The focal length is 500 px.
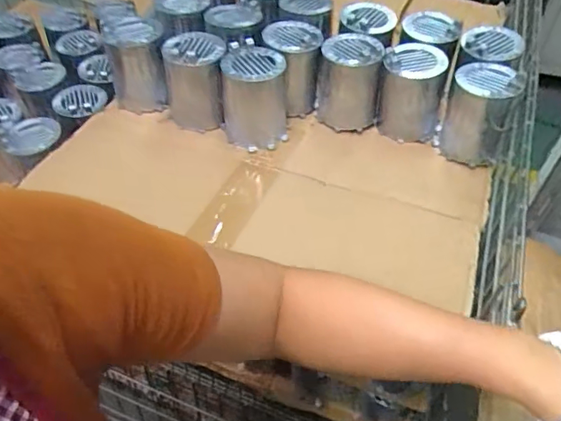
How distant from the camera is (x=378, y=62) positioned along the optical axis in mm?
689

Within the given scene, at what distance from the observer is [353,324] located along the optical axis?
0.37 meters

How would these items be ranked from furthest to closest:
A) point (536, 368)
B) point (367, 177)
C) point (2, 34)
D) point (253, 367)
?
point (2, 34), point (253, 367), point (367, 177), point (536, 368)

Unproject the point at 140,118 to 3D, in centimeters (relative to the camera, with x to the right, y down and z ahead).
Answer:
(-21.3, -13.9, 75.7)

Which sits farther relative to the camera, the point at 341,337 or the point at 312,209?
the point at 312,209

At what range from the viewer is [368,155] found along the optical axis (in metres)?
0.73

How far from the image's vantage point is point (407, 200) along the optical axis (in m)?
0.67

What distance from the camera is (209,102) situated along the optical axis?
0.72 metres

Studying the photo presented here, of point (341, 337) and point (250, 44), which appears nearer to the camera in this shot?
point (341, 337)

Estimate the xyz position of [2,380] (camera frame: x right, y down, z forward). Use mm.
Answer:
(-121, 73, 216)

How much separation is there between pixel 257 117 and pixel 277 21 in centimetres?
15.9

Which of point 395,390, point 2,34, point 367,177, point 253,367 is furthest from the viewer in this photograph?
point 2,34

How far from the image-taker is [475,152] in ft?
2.27

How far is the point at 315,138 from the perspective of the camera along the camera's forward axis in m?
0.75

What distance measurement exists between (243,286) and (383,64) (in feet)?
1.44

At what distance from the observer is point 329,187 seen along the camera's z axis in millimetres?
695

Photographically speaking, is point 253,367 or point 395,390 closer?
point 395,390

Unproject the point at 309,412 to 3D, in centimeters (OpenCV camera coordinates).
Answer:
(4.4, 30.5, 75.4)

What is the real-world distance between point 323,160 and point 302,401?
364 mm

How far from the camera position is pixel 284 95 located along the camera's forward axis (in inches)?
29.92

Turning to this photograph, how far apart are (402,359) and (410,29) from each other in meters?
0.56

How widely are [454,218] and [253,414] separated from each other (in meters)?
0.46

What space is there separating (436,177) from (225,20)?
0.39 meters
